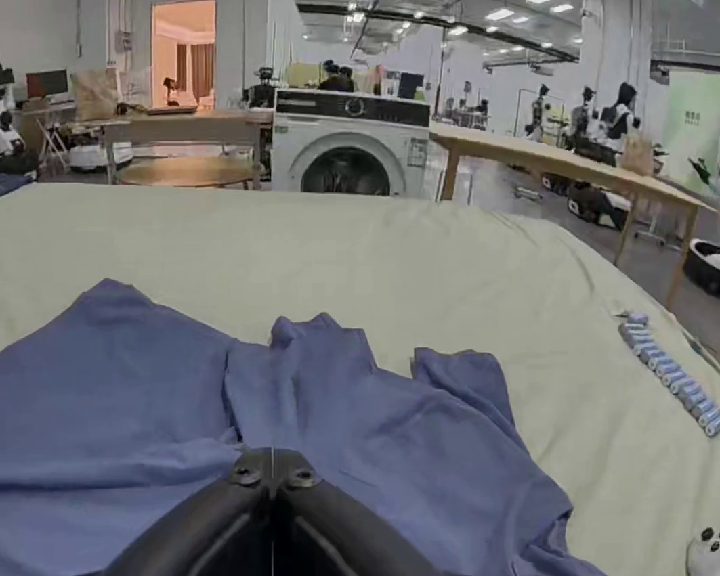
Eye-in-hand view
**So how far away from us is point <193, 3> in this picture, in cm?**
The z-distance from the camera to point <193, 3> is 465.1 cm.

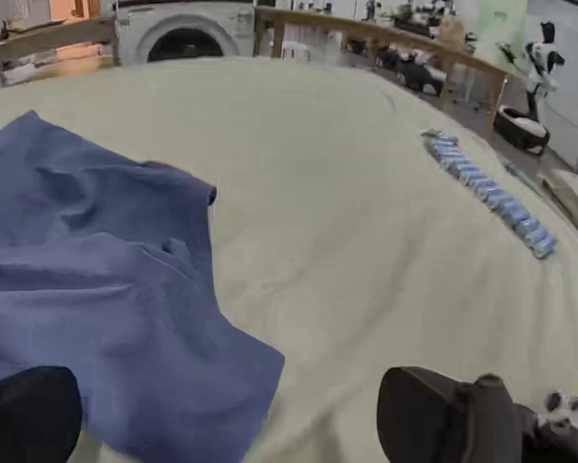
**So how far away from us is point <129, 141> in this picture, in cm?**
The z-distance from the camera to point <129, 141> is 31.9 cm.

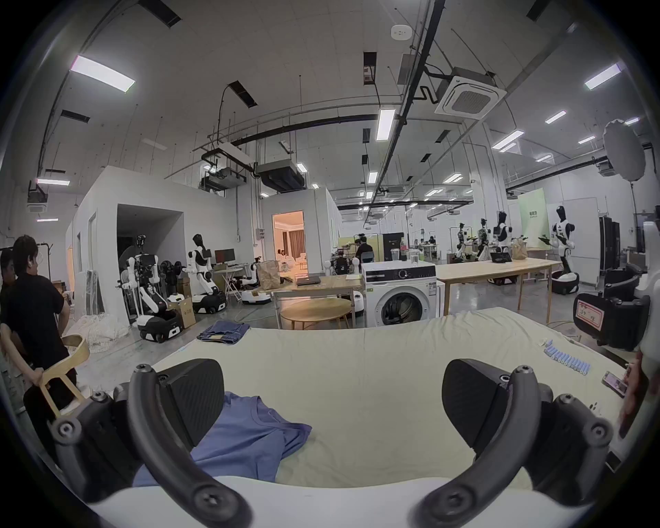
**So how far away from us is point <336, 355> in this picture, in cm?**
The z-distance from the camera to point <336, 355> is 81.0 cm.

